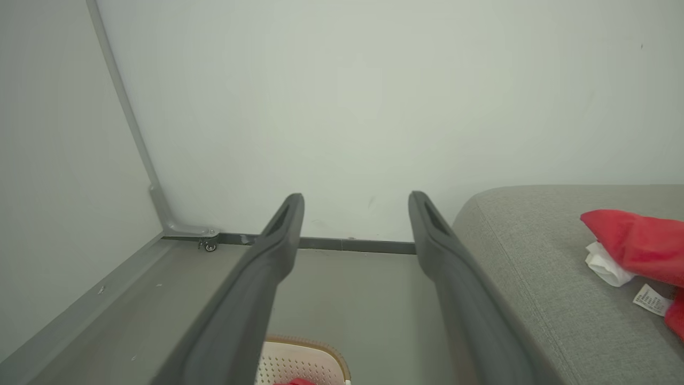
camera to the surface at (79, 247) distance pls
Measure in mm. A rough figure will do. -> 696 millimetres
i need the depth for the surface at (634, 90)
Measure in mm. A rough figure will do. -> 553 millimetres
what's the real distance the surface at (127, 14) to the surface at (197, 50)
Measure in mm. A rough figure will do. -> 230 millimetres
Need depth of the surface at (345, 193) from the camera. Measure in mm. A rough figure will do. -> 840 millimetres
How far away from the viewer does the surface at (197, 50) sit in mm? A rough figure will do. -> 718 millimetres
